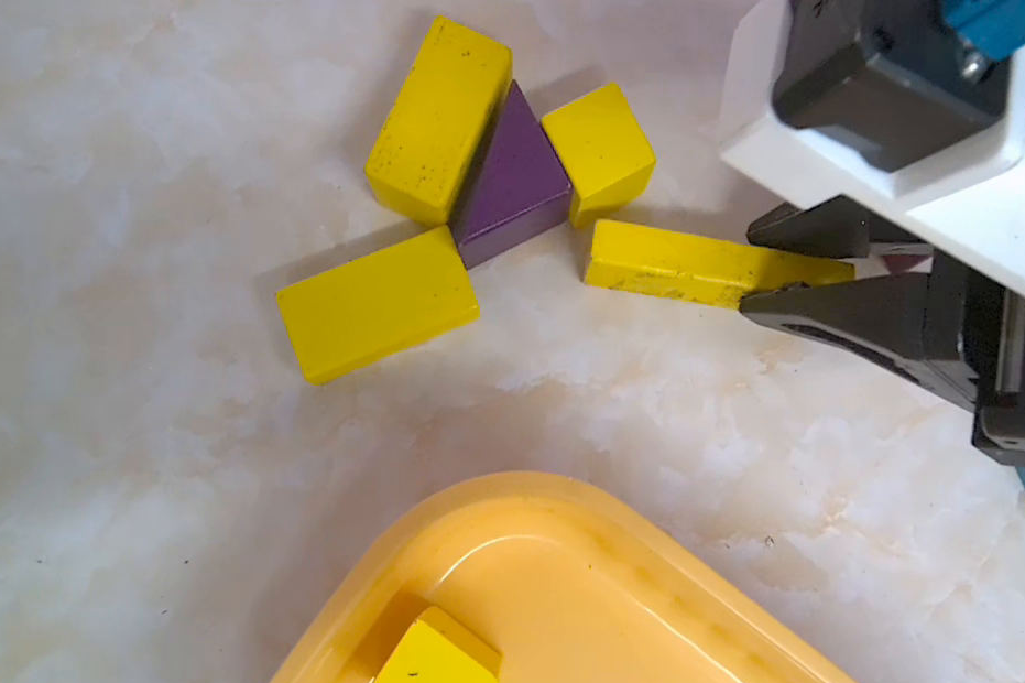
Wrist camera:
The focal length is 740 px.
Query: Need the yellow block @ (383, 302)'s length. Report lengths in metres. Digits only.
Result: 0.060
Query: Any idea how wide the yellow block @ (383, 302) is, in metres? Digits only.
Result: 0.031
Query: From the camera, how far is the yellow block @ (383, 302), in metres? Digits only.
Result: 0.243
